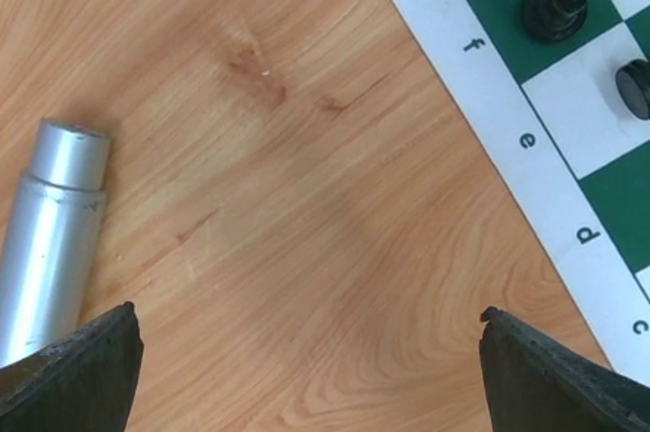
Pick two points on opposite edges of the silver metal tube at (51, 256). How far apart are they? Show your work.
Actual span ≈ 3.1 cm
Edges: (3, 245), (90, 265)
Span in the image = √((90 − 3)² + (265 − 245)²) = 89 px
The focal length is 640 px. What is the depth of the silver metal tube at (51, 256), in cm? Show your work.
Depth = focal length × actual span / span in the image = 640 × 3.1 / 89 = 22.3 cm
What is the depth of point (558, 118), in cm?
20.9
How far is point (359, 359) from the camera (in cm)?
23.9
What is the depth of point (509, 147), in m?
0.213
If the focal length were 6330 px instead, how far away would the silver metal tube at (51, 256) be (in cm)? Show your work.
Depth = focal length × actual span / span in the image = 6330 × 3.1 / 89 = 220.5 cm
